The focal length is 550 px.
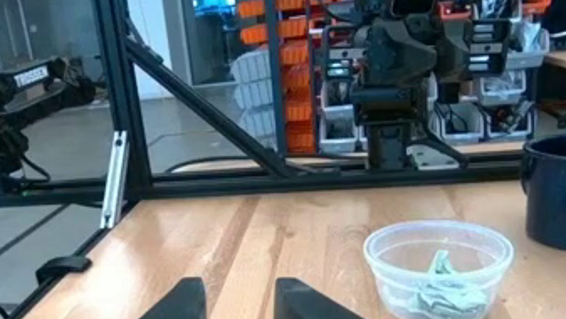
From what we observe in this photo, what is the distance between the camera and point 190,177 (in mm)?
829

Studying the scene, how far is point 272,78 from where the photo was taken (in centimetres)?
277.1

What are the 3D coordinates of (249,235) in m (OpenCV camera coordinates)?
(-0.040, 0.088, 0.628)

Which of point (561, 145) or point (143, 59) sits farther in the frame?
point (143, 59)

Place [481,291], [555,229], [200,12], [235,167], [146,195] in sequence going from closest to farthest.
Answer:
[481,291] → [555,229] → [146,195] → [235,167] → [200,12]

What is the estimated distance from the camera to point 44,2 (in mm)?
5109

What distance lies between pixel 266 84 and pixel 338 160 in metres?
2.046

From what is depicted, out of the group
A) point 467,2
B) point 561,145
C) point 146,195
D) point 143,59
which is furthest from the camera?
point 467,2

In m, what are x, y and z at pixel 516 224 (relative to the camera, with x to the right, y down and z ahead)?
(0.235, 0.068, 0.606)

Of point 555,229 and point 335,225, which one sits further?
point 335,225

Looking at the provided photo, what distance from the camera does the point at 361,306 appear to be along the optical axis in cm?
46.0

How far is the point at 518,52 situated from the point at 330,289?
197.5cm

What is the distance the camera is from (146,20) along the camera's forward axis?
17.578ft

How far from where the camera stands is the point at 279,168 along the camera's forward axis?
2.579 feet

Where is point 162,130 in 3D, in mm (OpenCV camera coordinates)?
(-913, -222, 4036)

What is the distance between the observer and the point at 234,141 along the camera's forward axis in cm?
77.6

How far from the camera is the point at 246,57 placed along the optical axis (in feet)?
9.464

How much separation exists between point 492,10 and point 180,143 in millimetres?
2062

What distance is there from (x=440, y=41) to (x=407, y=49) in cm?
3.6

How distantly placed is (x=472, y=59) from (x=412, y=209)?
0.585 feet

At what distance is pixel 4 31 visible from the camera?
508.7cm

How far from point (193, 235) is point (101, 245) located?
11.5cm
